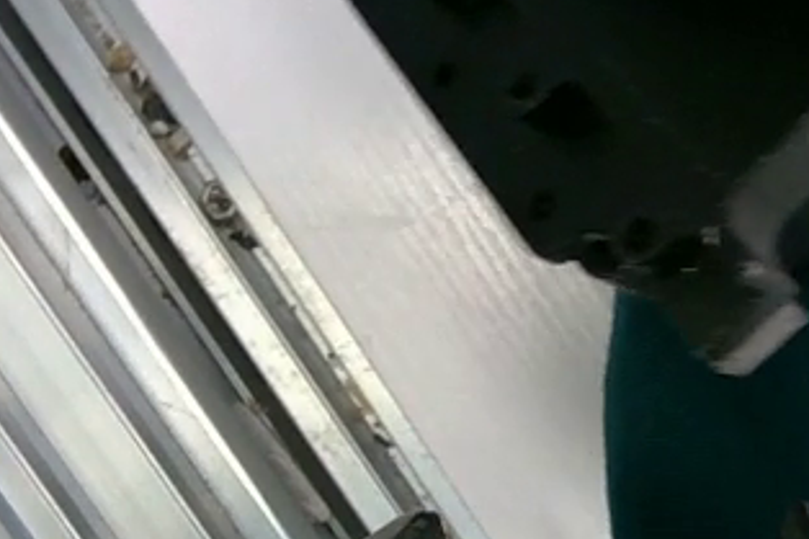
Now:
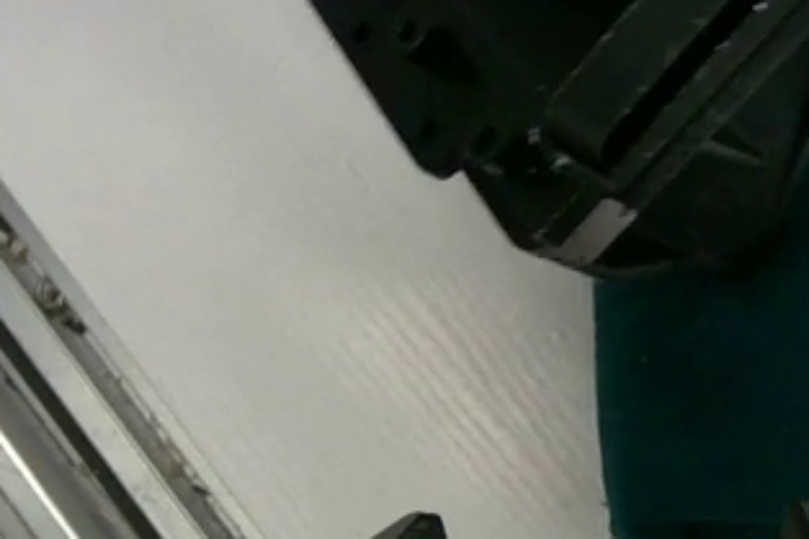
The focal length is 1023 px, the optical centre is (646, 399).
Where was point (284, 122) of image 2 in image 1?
hidden
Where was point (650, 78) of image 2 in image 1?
moved
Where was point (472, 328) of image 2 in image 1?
hidden
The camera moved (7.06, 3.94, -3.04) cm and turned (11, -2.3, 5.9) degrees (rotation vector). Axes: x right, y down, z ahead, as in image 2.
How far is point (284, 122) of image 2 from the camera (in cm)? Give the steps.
In image 1: hidden, so can't triangulate
Depth by eye: about 24.5 cm
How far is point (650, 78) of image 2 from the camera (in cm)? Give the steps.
In image 1: it moved, so can't triangulate
Depth by eye: about 10.8 cm
